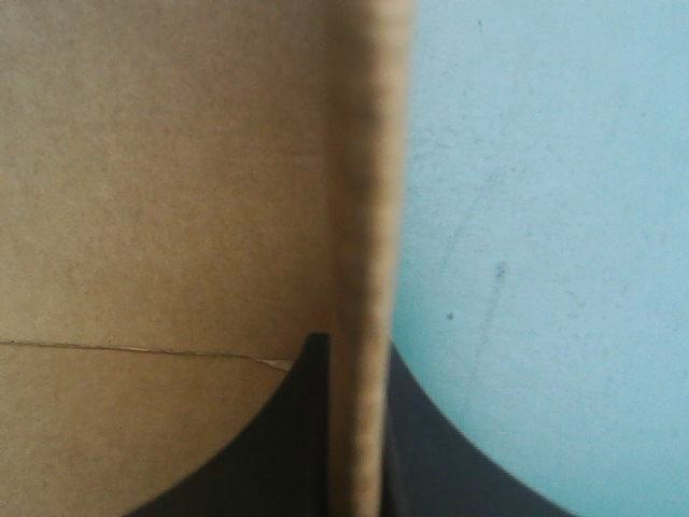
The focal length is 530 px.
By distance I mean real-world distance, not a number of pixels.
[request] Find the distance between point (540, 18) and point (439, 364).
[reply] roughly 20.6 cm
[request] Looking at this photo, what's the depth of point (670, 191)?
[reply] roughly 29.9 cm
[request] Tell me the distance from the viewpoint to point (439, 364).
[reply] roughly 29.8 cm
[request] Which sits in front relative to the camera, point (436, 214) or point (446, 465)?
[reply] point (446, 465)
[request] Tell me the distance between point (588, 17) and point (670, 191).
[reply] roughly 10.9 cm
[request] Distance from point (446, 465) to point (578, 315)?
[reply] roughly 25.5 cm
[request] What's the distance to point (578, 315) from the camera position?
[reply] roughly 29.7 cm
